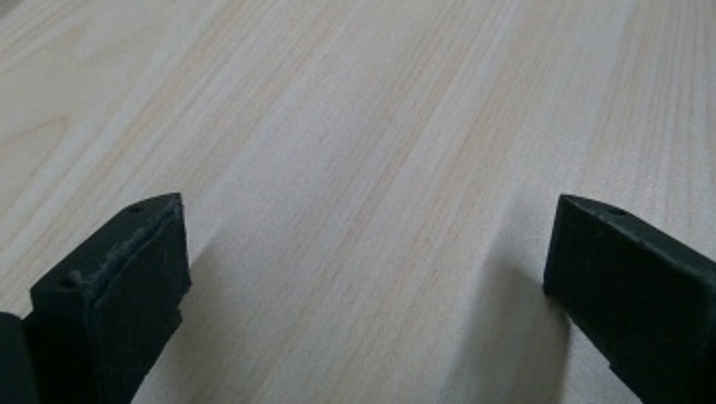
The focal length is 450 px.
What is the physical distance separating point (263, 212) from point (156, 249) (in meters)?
0.038

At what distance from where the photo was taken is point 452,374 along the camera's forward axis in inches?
3.81

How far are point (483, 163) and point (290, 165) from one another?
0.051 metres

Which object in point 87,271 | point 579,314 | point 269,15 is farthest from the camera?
point 269,15

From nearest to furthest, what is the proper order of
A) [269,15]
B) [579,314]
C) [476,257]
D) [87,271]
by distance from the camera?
[87,271], [579,314], [476,257], [269,15]

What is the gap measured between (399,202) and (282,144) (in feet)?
0.114

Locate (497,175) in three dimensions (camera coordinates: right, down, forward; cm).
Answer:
(3.6, -0.7, 11.9)

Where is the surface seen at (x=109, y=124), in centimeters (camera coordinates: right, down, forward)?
(-6.9, -2.2, 11.8)

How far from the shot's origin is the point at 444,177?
11.8 centimetres

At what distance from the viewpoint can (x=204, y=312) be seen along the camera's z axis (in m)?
0.098

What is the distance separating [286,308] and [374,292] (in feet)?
0.067

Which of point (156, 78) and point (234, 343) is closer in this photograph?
point (234, 343)

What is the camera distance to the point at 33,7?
13.6 centimetres

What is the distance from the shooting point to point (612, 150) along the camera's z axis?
125 millimetres

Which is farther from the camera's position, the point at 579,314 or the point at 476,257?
the point at 476,257

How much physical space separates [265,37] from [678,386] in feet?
0.420

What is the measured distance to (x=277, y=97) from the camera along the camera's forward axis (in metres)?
0.126

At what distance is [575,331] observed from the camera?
4.04 inches

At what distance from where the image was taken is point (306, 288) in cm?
10.2

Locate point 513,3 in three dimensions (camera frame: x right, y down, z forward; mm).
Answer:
(51, -66, 149)

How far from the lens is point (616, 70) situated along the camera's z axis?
13.8cm

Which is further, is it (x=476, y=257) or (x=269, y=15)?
(x=269, y=15)
